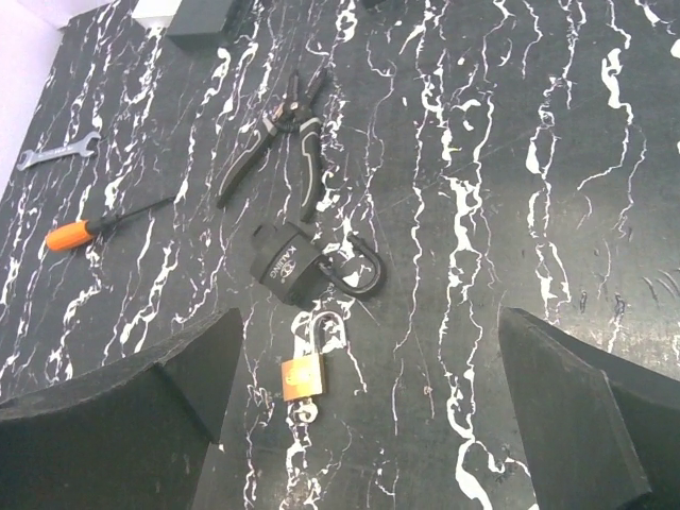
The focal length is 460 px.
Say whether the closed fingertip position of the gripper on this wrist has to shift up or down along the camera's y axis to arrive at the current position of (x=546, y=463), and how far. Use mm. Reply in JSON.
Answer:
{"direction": "down", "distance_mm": 30}

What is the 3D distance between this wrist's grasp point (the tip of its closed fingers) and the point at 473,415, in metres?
0.193

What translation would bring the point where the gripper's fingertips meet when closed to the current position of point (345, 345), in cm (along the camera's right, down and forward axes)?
(-0.5, 5.1, 21.6)

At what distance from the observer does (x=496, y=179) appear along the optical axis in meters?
0.347

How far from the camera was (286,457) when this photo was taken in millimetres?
359

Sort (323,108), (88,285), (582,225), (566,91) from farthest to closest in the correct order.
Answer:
(88,285) → (323,108) → (566,91) → (582,225)

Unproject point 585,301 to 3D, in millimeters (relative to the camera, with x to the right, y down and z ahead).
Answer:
(161, 30, 289)

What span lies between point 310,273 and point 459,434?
0.555ft

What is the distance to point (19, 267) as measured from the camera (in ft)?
2.088

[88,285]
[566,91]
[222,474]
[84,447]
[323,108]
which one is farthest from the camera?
[88,285]

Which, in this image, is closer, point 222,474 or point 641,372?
point 641,372

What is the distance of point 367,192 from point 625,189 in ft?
0.655

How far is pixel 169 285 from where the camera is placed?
48.5 cm

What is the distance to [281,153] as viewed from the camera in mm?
468

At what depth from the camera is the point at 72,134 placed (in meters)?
0.681

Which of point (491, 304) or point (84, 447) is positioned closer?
point (84, 447)

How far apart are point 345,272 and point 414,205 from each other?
0.080m

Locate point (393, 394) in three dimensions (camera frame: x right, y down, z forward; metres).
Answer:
(0.039, 0.102, 0.333)

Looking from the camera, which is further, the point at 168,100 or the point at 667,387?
the point at 168,100

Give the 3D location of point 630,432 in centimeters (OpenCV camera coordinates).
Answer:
(4.7, 2.9, 7.0)

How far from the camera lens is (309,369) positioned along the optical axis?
0.360 m

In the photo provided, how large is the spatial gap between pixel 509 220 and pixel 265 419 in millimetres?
249

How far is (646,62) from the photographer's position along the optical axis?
0.318 m

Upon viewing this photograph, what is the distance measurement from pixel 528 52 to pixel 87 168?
1.829 ft

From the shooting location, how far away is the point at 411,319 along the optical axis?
0.345 m

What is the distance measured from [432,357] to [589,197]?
158mm

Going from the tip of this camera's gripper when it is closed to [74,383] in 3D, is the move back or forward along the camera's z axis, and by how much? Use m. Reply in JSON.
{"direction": "back", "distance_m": 0.057}
